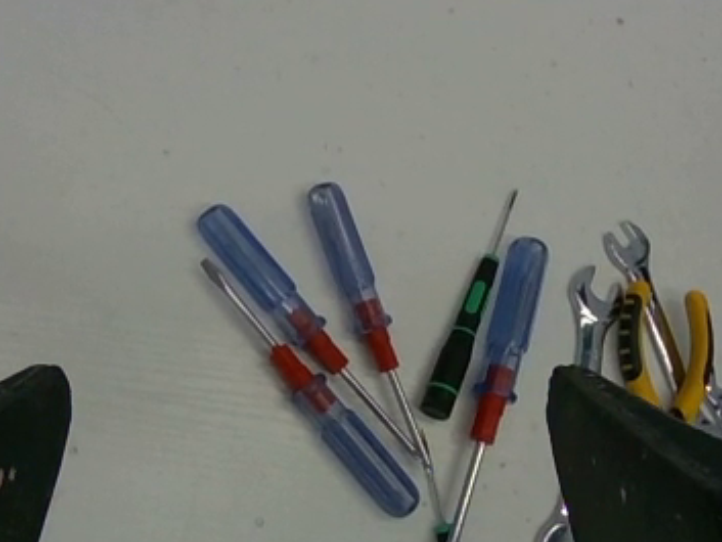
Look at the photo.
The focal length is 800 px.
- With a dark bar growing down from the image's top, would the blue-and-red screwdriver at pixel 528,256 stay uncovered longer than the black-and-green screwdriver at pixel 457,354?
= no
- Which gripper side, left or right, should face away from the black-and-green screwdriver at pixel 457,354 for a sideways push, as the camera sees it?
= left
